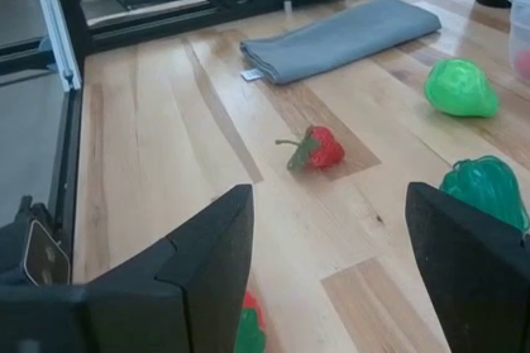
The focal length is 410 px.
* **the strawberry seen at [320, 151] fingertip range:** 20.3 centimeters
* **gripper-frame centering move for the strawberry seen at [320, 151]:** right: 1.0 centimeters, then down: 7.0 centimeters
